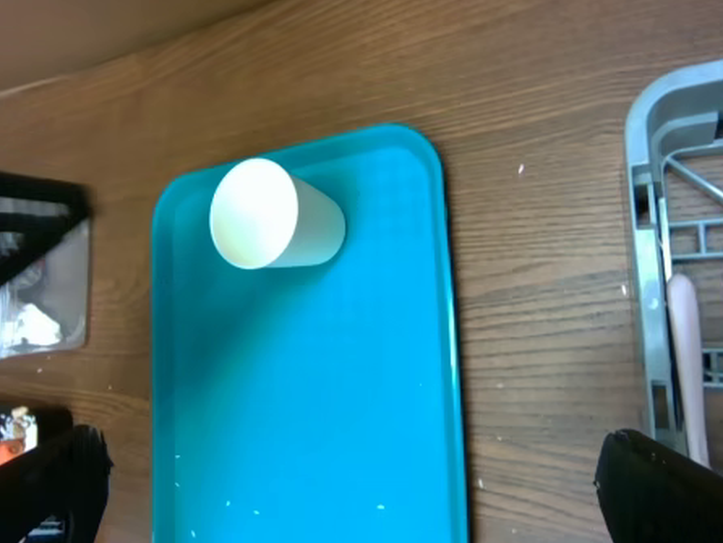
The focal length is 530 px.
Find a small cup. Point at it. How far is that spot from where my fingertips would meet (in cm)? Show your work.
Where the fingertips would meet: at (351, 456), depth ≈ 9.5 cm
Small cup: at (276, 219), depth ≈ 35.3 cm
Forward = object depth - fingertip depth = 35.3 - 9.5 = 25.8 cm
Right of the fingertips ≈ -5.0 cm
Down from the fingertips ≈ -6.4 cm
Total distance = √(forward² + right² + down²) = √(25.8² + (-5.0)² + (-6.4)²) = 27.0 cm
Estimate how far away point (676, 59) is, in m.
0.317
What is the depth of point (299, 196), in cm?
34.7
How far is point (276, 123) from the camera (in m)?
0.471
